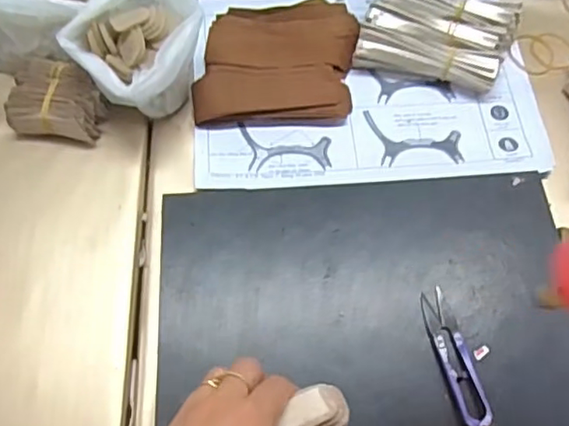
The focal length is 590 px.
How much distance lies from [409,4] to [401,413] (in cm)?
36.6

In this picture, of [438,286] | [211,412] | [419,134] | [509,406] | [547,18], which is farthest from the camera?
[547,18]

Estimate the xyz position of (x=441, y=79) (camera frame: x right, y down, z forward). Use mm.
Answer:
(140, -119, 543)

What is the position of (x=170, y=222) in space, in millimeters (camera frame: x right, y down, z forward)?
(-89, 8, 454)

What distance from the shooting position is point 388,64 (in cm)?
55.2

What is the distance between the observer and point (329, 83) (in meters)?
0.523

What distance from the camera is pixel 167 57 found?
467mm

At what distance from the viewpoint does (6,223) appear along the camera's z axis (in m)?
0.466

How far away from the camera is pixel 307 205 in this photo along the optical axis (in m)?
0.461

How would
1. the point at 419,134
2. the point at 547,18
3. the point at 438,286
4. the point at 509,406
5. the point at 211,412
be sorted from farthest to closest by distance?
the point at 547,18
the point at 419,134
the point at 438,286
the point at 509,406
the point at 211,412

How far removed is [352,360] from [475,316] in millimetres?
94

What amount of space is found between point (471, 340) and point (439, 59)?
0.824 ft

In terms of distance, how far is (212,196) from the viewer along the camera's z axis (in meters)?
0.466

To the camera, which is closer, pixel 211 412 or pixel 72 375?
pixel 211 412

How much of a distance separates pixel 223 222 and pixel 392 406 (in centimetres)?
18.2

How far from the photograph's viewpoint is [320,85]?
0.522m

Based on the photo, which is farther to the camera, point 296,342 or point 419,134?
point 419,134

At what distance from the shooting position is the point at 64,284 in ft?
1.469

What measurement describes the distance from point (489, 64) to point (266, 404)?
364 mm

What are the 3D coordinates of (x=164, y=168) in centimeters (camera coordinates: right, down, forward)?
(-10.3, -3.8, 50.8)

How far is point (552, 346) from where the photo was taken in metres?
0.416

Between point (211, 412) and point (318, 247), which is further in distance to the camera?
point (318, 247)

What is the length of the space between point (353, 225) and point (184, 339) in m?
0.154
